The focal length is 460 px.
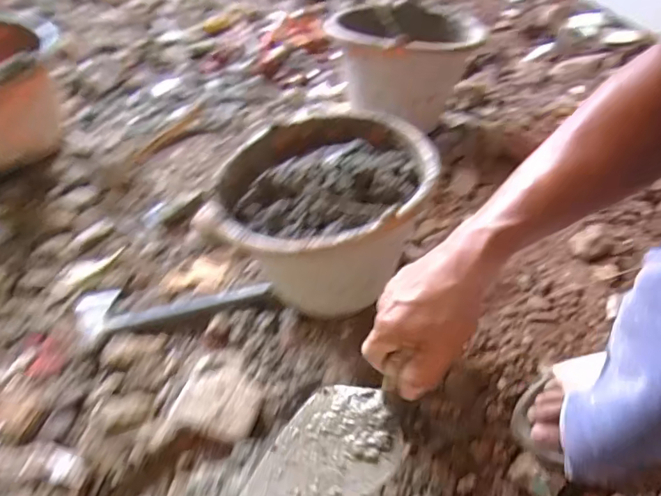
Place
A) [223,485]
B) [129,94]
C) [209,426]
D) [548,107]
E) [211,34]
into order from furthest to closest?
[211,34] → [129,94] → [548,107] → [209,426] → [223,485]

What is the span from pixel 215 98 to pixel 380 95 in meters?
0.403

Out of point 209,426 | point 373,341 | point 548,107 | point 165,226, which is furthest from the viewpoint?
point 548,107

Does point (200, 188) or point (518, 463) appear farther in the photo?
point (200, 188)

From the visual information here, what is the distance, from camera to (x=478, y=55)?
1.126 m

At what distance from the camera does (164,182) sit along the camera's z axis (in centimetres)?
88.0

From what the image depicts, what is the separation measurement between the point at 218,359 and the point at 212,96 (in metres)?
0.692

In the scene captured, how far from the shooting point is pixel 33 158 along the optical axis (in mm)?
906

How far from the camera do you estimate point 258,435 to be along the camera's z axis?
56.0cm

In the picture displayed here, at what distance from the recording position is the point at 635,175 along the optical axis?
0.336 m

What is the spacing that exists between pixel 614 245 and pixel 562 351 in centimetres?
23.8

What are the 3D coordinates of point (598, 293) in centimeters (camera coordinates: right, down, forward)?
(37.2, 6.3, 63.9)

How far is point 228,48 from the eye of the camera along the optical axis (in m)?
1.286

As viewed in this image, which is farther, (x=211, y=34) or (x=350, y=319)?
(x=211, y=34)

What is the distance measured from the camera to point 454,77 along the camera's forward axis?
0.884 m

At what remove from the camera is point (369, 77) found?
0.871m

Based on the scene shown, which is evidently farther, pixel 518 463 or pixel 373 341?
pixel 518 463

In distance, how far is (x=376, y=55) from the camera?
811mm

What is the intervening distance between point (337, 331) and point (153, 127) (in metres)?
0.655

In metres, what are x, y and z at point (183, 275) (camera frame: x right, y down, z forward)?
(-0.236, 0.044, 0.736)

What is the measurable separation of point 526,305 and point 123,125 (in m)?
0.947

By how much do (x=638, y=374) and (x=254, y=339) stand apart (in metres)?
0.507

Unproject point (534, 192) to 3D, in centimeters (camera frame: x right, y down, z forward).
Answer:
(14.5, -4.0, 32.7)
